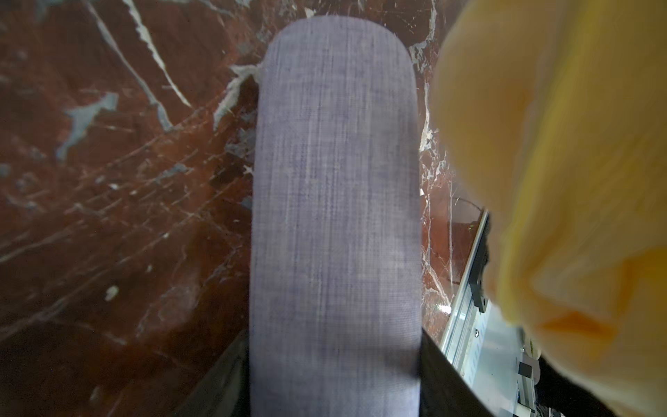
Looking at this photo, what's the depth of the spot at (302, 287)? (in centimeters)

Roughly 6.9 centimetres

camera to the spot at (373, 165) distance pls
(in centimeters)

Roughly 7.4 centimetres

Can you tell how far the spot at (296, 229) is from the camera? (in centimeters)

Roughly 7.1 centimetres

